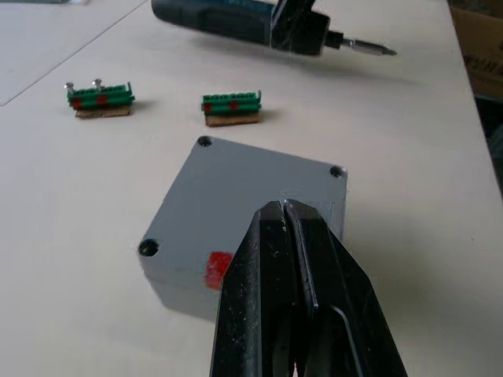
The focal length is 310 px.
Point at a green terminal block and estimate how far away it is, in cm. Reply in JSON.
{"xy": [233, 104], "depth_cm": 24.9}
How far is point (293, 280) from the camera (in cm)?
6.1
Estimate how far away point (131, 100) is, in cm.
25.9
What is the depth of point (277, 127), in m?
0.261
